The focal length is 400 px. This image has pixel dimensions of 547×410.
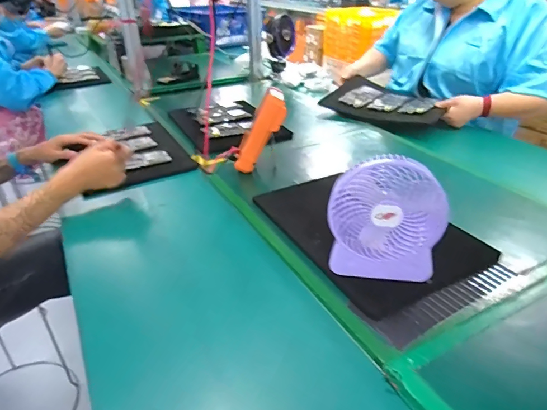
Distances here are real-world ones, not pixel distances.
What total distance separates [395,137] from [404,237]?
0.73 m

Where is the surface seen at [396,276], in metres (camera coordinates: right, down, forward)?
(0.163, 0.095, 0.537)

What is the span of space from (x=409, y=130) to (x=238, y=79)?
2.349 ft

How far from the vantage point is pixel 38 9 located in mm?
1420

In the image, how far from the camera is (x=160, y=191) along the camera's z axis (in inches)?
32.96

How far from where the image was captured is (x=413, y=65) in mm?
1240

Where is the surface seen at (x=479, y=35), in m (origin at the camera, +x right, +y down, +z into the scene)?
(0.569, -0.468, 1.116)

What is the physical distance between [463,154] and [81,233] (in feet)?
3.29

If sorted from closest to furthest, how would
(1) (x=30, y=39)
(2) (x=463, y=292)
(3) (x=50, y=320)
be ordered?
(2) (x=463, y=292), (3) (x=50, y=320), (1) (x=30, y=39)

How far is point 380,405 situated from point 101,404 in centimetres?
31.4

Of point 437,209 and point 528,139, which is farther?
point 528,139

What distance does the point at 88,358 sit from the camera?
50.6 centimetres

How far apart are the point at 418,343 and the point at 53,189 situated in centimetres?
64.5

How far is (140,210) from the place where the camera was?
0.78 meters

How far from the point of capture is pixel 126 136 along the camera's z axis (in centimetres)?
106.9

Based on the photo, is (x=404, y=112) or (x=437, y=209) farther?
(x=404, y=112)

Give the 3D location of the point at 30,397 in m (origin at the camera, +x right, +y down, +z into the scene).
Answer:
(-0.730, 0.579, 1.215)

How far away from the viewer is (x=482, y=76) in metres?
1.14

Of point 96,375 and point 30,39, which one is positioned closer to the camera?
point 96,375

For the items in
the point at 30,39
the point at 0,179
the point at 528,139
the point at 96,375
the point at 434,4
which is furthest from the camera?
the point at 30,39

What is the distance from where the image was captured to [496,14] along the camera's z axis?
1.10 meters

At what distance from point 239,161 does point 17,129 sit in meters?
1.08

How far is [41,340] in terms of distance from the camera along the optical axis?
132.8 centimetres
